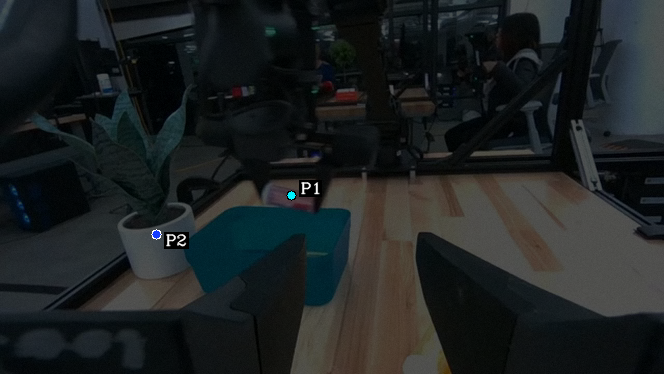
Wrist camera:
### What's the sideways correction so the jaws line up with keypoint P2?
I'd say 0.243 m to the left.

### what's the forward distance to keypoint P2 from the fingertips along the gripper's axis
0.292 m in the pointing direction.

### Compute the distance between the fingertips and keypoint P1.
It measures 0.303 m.

